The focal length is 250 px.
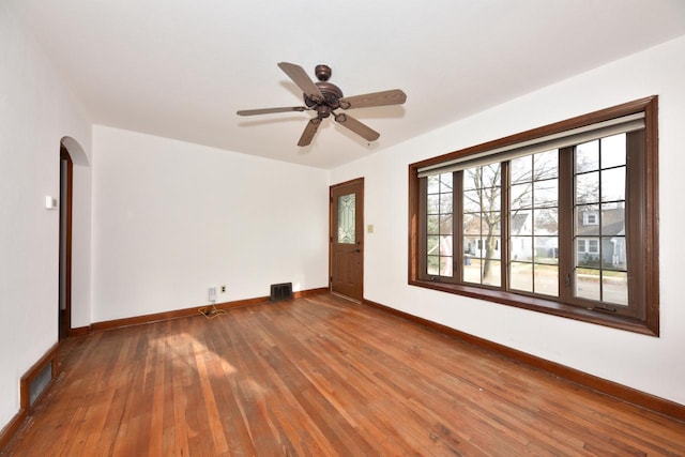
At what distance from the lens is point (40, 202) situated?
6.13ft

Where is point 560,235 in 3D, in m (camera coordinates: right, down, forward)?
(2.07, 0.07, 2.38)

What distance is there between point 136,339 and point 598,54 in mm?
5086

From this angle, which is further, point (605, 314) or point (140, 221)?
point (140, 221)

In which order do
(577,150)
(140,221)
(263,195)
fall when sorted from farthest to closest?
1. (263,195)
2. (140,221)
3. (577,150)

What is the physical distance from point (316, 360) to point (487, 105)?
312cm

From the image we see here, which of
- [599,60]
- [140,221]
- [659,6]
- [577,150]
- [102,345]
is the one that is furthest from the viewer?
[140,221]

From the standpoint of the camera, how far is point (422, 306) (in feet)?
11.0

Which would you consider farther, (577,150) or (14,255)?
(577,150)

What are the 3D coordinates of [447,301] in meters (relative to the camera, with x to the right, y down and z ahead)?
(1.29, 0.89, 3.06)

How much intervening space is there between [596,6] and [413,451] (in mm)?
2800

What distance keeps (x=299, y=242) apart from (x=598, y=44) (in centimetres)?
431

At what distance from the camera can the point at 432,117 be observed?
2861 mm

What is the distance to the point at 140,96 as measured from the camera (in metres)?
2.46

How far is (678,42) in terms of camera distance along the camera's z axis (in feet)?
5.58

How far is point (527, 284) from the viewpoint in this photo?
2643 mm

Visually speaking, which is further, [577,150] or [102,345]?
[102,345]

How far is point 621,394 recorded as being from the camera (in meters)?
1.87

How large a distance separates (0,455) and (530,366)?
12.4ft

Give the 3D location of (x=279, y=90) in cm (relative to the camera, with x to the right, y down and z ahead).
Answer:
(-57, -126, 228)

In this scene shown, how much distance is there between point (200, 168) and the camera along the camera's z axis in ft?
12.5

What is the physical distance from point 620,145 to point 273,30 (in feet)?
9.33

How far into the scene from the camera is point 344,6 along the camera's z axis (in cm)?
146
